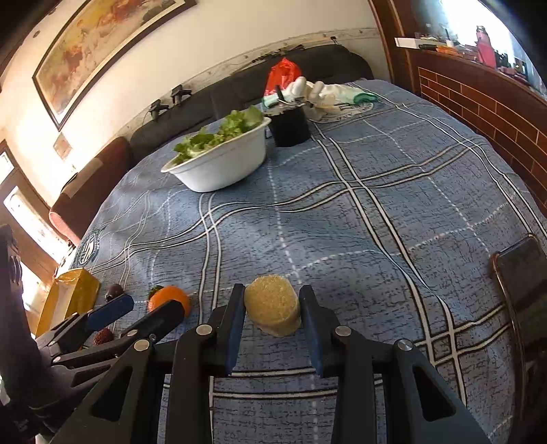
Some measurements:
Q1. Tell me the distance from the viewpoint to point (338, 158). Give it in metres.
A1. 0.209 m from the camera.

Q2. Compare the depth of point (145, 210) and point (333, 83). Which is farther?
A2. Probably point (333, 83).

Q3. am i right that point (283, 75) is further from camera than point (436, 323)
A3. Yes

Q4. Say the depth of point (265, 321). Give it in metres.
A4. About 0.098 m from the camera.

